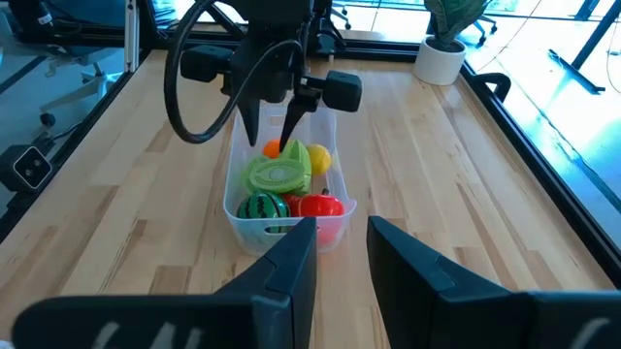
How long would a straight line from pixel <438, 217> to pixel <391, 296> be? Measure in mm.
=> 382 mm.
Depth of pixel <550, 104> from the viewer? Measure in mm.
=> 2195 mm.
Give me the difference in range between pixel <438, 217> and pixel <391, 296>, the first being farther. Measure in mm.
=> 350 mm.
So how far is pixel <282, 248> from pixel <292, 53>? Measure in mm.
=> 270 mm.
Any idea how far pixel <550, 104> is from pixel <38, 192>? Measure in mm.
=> 2754 mm.
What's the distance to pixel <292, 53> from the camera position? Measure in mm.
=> 310 mm.
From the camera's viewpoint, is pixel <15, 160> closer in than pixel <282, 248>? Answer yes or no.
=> No.
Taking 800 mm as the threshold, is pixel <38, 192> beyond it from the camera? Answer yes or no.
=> No.
